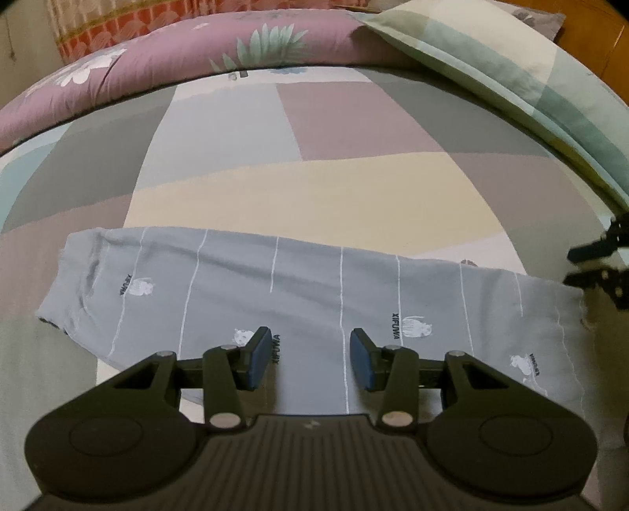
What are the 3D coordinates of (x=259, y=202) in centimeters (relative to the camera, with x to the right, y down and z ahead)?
(-4.4, -5.1, 23.3)

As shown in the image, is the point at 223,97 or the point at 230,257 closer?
the point at 230,257

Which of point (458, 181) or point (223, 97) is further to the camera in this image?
point (223, 97)

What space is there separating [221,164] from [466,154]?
0.910 feet

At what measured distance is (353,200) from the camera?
239 millimetres

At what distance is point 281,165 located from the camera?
0.26m

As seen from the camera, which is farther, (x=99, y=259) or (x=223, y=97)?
(x=223, y=97)

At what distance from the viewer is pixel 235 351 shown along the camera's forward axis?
10.5 cm

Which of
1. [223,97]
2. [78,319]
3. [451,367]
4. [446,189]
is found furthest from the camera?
[223,97]

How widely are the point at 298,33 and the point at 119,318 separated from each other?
526 millimetres

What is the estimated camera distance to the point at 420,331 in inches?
6.87

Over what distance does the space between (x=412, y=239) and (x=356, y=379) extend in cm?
11.7

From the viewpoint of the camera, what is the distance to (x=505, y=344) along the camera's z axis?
0.17 meters

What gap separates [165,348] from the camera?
156mm

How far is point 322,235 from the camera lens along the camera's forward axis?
0.21 metres

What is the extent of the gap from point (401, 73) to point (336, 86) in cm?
17.8

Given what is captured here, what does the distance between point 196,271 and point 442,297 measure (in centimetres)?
17.1

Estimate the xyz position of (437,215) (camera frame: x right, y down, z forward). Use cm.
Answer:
(10.8, -4.3, 23.5)

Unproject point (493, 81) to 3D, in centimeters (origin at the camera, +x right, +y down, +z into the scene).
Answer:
(29.9, -30.3, 34.4)

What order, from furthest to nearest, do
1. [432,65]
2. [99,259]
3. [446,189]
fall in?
1. [432,65]
2. [446,189]
3. [99,259]

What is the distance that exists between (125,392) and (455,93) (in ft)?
1.93

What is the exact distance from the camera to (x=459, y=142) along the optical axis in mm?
312

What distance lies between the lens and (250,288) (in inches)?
7.28
